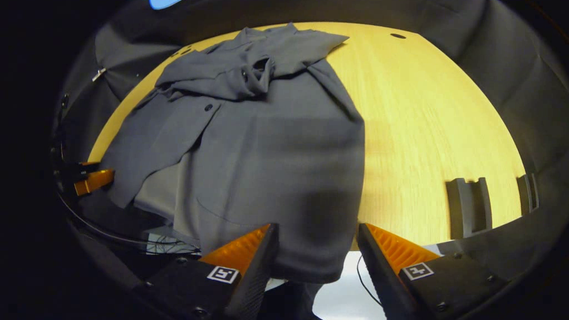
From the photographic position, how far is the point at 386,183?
0.492 ft

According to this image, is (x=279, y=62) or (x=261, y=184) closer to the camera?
(x=261, y=184)

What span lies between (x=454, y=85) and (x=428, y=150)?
23.9 centimetres

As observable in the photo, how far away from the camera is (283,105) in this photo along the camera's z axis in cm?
21.8

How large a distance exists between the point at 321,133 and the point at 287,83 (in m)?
0.119

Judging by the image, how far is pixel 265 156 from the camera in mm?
182

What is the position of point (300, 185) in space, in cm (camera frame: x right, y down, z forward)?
(1.4, 2.6, 16.0)

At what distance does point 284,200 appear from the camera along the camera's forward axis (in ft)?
0.510

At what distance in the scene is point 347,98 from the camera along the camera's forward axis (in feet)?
0.664

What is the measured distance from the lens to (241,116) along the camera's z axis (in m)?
0.220

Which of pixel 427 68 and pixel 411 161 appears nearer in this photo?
pixel 411 161

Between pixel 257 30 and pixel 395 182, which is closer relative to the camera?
pixel 395 182

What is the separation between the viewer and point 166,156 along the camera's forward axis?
8.15 inches

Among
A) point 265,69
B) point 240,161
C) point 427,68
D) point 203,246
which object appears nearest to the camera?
point 203,246

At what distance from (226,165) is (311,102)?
0.133 meters

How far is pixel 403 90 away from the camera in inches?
8.37

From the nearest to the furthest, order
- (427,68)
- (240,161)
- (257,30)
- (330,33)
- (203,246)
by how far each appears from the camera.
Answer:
1. (203,246)
2. (240,161)
3. (427,68)
4. (330,33)
5. (257,30)

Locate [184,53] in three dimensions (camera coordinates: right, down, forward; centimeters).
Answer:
(-47.0, -51.0, 55.2)

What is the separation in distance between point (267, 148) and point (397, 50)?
1.379 feet

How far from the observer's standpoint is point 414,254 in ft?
0.231

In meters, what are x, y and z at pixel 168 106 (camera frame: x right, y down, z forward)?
(-0.239, -0.116, 0.288)

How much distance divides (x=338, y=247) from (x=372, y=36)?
0.585 metres

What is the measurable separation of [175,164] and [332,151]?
0.189 metres
